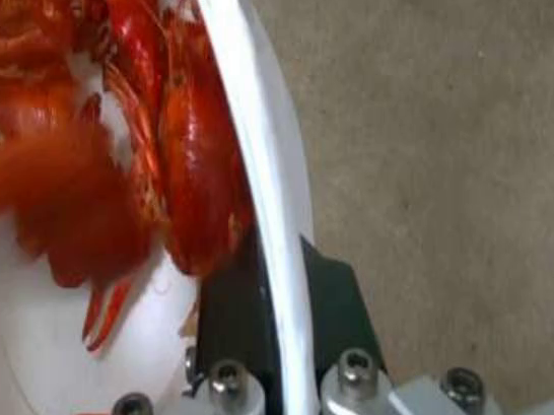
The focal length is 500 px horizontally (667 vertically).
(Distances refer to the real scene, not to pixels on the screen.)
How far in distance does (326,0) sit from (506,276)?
1.342 feet

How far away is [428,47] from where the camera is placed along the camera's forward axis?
75.1cm

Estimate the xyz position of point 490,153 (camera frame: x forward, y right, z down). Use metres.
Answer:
(0.726, 0.297, -0.056)

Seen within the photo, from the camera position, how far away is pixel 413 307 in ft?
2.556

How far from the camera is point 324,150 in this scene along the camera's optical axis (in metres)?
0.816

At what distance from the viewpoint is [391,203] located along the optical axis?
77.8cm

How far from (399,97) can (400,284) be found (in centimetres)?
21.3

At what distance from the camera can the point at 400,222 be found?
775 millimetres

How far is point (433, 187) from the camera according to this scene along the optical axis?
755 millimetres

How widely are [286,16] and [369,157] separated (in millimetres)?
224

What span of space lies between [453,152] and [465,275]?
13.4 cm

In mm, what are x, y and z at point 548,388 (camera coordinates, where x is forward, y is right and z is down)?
(715, 371, 187)

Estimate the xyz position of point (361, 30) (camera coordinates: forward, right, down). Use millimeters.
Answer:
(785, 129, -205)

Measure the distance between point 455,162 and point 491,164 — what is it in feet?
0.155

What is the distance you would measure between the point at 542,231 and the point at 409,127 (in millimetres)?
206

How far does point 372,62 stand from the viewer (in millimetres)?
781

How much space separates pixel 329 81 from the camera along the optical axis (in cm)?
80.8

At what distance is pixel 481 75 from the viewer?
28.60 inches
